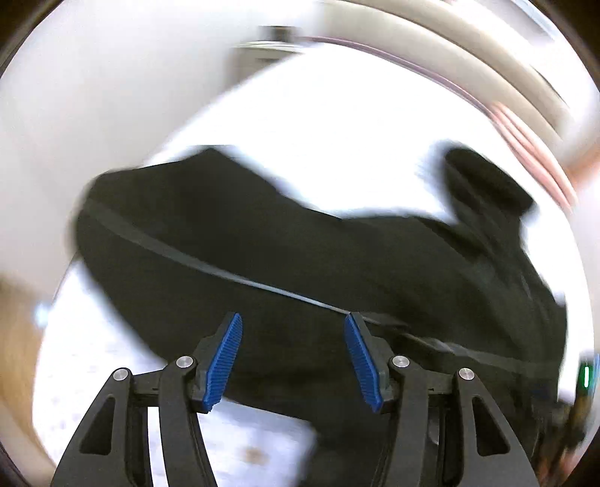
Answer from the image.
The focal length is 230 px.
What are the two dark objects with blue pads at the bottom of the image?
The fingers of a gripper.
which one is more distant the surface at (217, 362) or the sleeve at (483, 184)
Answer in JSON.
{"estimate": "sleeve at (483, 184)"}
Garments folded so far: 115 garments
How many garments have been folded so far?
A total of 115 garments have been folded so far.
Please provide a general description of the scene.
A dark garment with a thin, lighter stripe is spread across a white surface that resembles a bed, with a padded beige structure at the far end. Two dark gripper fingers with blue pads extend into view from the bottom of the image. Much of the background is blurred.
Give the depth of the surface at (439, 99) relative to the camera. Answer in millimeters. Answer in JSON.
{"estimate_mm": 662}
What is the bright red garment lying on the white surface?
The garment is black, not red.
